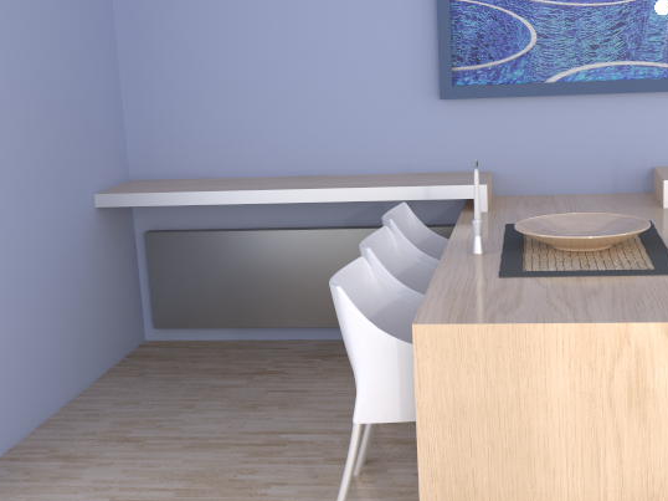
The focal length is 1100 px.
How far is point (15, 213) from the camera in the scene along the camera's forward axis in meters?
4.45

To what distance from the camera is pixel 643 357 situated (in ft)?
9.80

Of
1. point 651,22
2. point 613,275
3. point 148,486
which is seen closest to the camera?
point 613,275

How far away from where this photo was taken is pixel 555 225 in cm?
418

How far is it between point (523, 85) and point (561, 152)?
0.38 meters

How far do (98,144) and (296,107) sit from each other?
953mm

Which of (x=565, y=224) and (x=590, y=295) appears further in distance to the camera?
(x=565, y=224)

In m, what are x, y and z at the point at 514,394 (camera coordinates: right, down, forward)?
(0.51, 0.41, 3.08)

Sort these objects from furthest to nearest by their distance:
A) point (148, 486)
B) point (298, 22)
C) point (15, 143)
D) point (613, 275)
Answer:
1. point (298, 22)
2. point (15, 143)
3. point (148, 486)
4. point (613, 275)

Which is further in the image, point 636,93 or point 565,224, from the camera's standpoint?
point 636,93

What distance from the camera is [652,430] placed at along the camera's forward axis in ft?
9.92

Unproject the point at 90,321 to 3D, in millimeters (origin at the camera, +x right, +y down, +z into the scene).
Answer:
(-1117, 327, 5123)

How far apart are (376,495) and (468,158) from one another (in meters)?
2.11

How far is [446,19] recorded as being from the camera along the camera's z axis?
512 centimetres

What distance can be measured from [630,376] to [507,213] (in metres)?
1.88

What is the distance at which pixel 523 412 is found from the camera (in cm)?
308

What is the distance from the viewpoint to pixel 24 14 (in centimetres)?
456

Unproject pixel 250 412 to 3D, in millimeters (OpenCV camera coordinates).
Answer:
(-348, 674, 4602)

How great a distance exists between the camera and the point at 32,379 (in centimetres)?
455

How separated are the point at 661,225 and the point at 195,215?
2.38m

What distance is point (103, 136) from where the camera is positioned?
5.33 meters

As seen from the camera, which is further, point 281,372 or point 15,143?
point 281,372

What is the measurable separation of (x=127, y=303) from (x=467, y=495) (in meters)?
2.83
